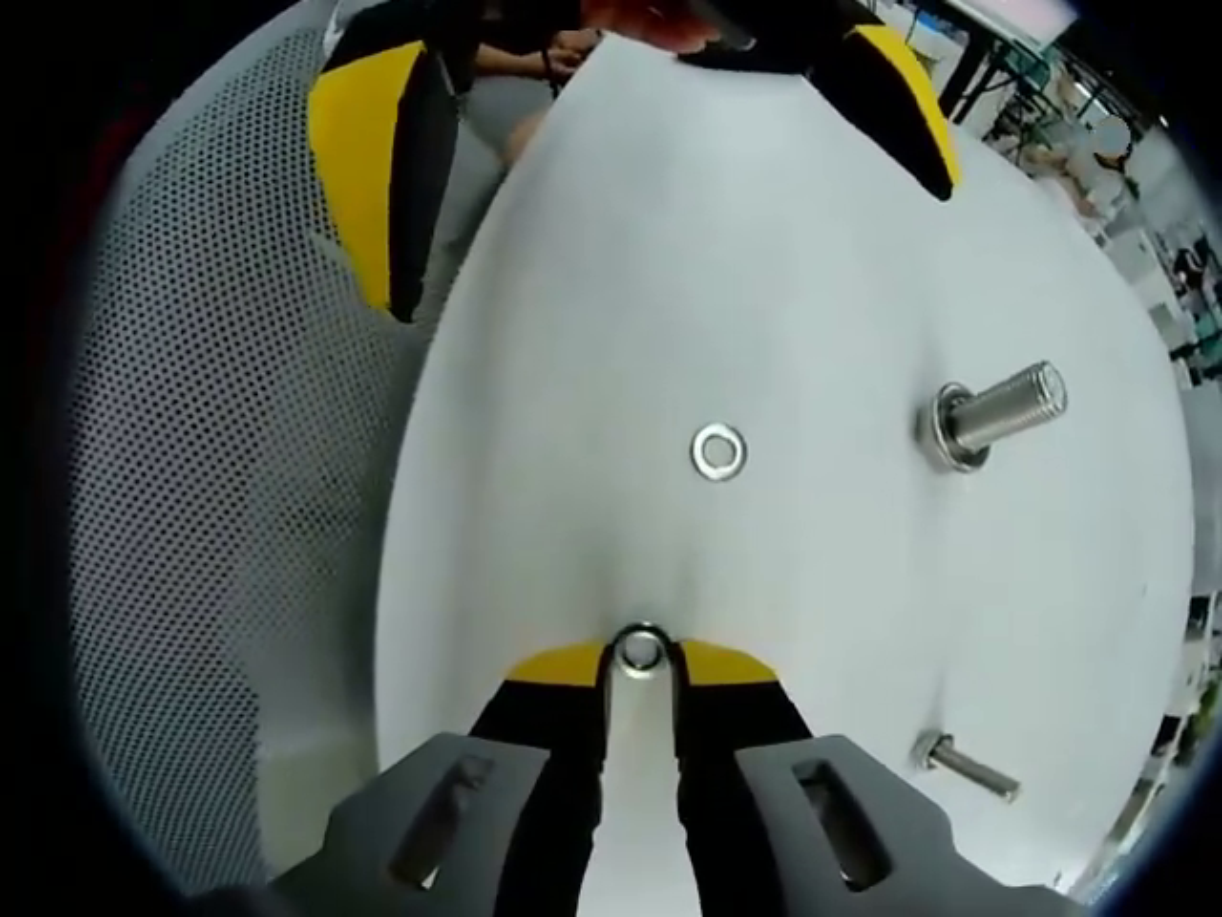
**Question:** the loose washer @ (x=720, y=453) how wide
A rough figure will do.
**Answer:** About 0.02 metres across.

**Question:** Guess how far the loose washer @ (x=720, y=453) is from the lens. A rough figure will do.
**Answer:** The camera is 0.13 metres from the loose washer @ (x=720, y=453).

